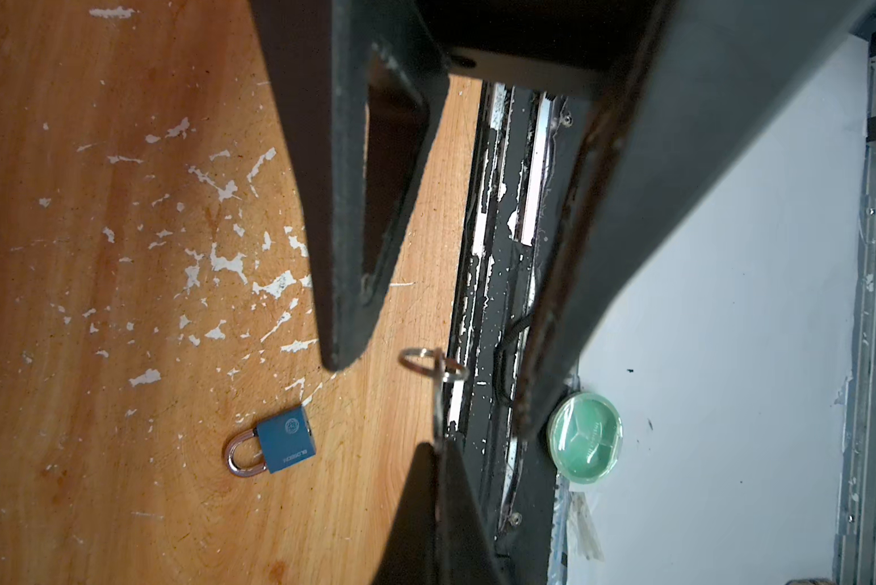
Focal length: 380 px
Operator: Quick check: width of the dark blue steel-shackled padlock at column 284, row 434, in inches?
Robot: 1.5
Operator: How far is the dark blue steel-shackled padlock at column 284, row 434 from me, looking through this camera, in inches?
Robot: 11.5
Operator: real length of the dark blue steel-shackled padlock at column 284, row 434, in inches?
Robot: 2.7
